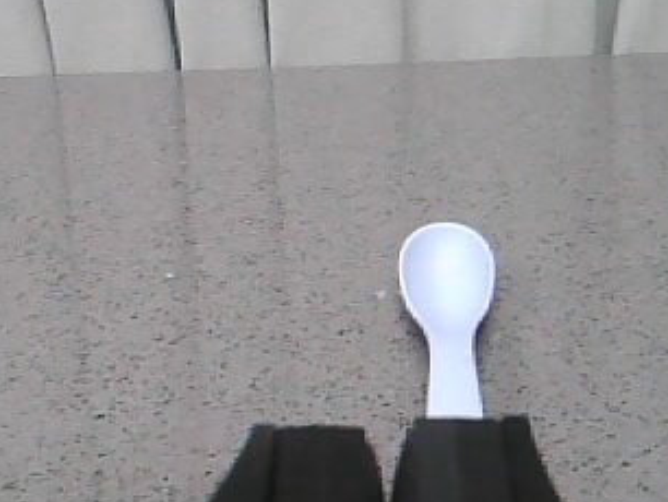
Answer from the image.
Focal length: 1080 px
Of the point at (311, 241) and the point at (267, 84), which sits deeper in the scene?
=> The point at (267, 84)
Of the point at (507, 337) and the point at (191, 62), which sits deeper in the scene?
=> The point at (191, 62)
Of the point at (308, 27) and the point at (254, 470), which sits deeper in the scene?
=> The point at (308, 27)
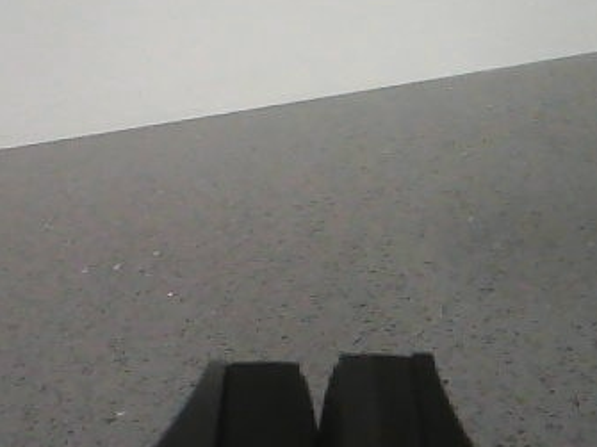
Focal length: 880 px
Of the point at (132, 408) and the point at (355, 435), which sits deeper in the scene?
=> The point at (132, 408)
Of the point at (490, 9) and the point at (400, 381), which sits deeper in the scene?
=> The point at (490, 9)
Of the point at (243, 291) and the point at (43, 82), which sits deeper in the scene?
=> The point at (43, 82)
